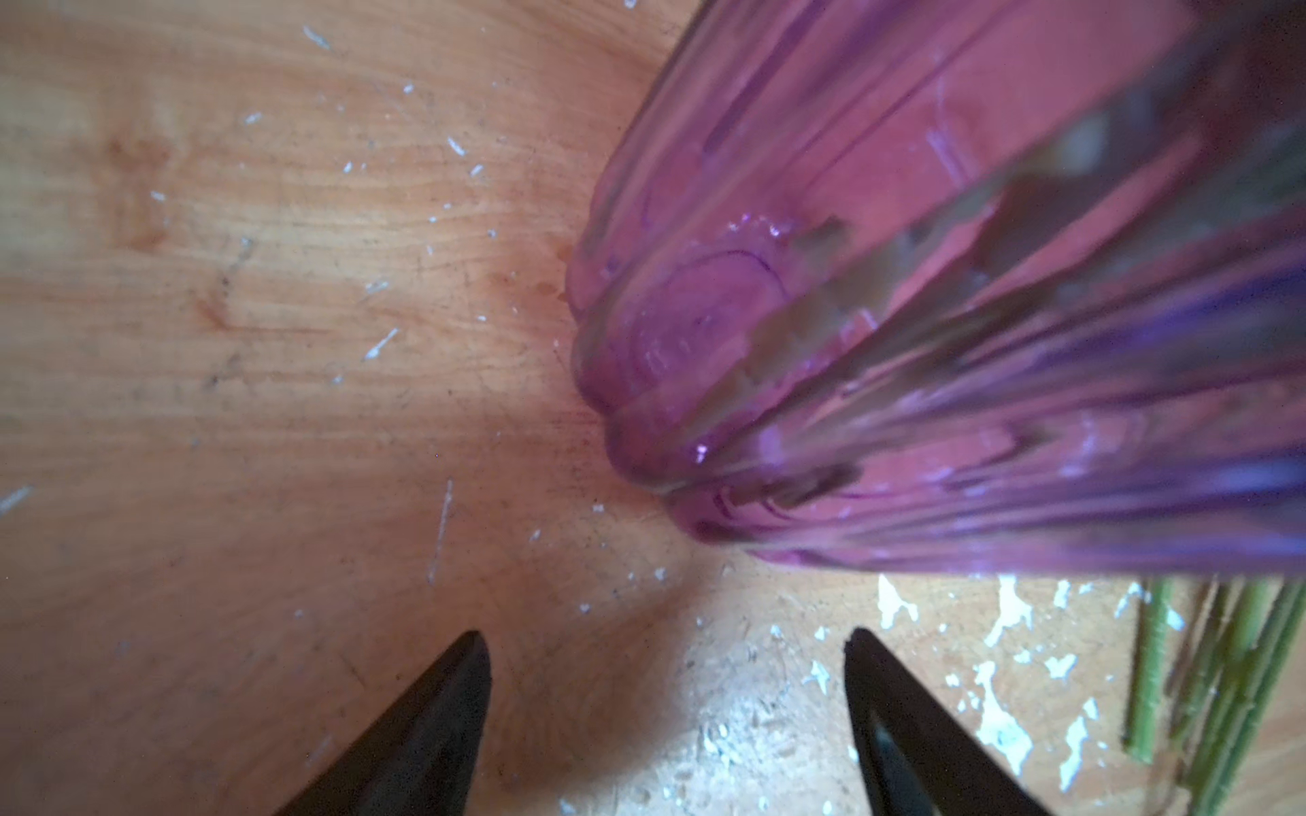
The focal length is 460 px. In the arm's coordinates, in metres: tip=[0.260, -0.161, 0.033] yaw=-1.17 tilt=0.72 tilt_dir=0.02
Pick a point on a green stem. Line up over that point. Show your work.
Green stem: at (1140, 738)
Going straight down, the gripper lands at: (630, 624)
Offset right in the image ≈ 0.183 m
Offset up in the image ≈ -0.050 m
Image right, in the arm's axes = (cos(yaw), sin(yaw)) = (cos(-1.17), sin(-1.17)) = (0.390, -0.921)
Image up, in the arm's axes = (-sin(yaw), cos(yaw)) = (0.921, 0.390)
Move = offset right × image right + offset up × image up = 0.183 × (0.390, -0.921) + (-0.050) × (0.921, 0.390) = (0.025, -0.188) m
Target = tip + move = (0.260, -0.161) + (0.025, -0.188) = (0.285, -0.349) m
Distance to move = √(0.025² + (-0.188)²) = 0.190 m
Lined up to begin with (within 0.02 m)? 0.190 ≥ 0.02, so no
